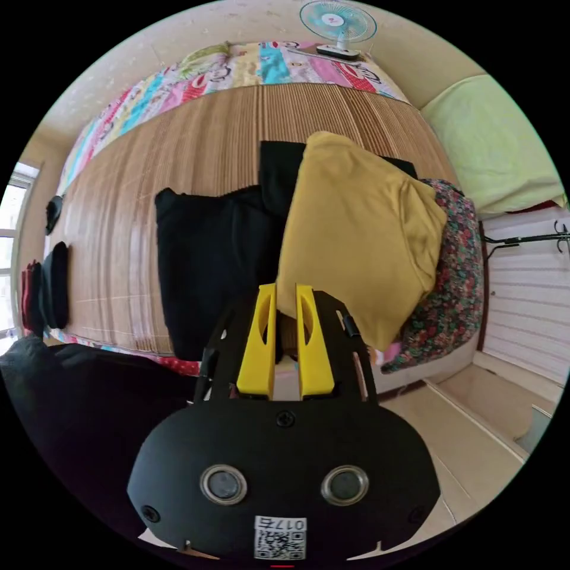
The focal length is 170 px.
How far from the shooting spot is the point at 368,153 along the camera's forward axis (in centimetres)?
21.3
